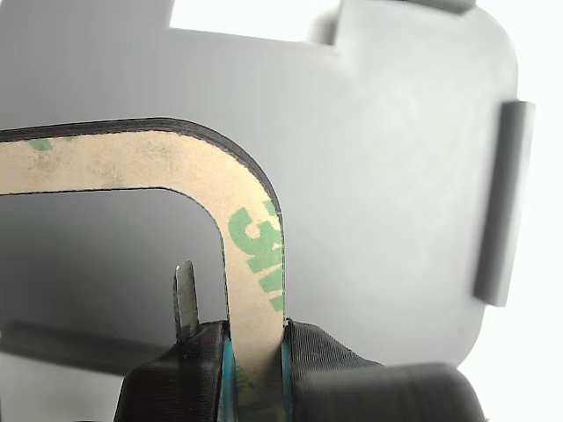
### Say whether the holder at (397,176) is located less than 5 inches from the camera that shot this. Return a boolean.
False

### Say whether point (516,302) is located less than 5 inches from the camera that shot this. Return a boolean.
False

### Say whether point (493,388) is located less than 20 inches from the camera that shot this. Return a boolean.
True

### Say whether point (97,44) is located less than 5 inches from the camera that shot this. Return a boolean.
False

